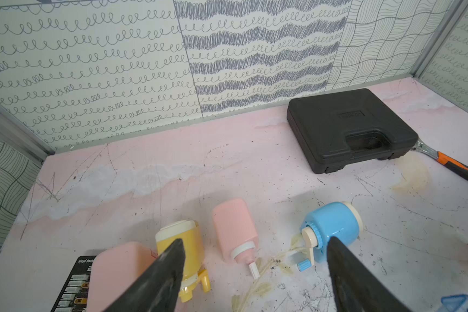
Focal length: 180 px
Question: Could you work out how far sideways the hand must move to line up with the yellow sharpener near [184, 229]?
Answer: left 9.4 centimeters

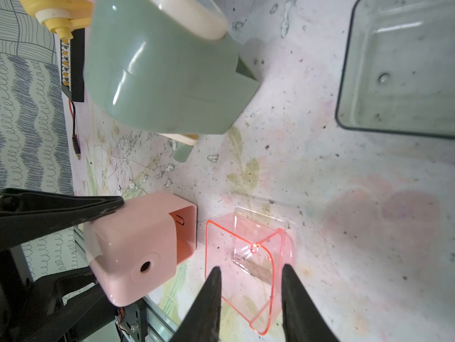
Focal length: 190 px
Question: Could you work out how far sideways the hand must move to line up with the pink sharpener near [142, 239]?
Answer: left 8.0 centimeters

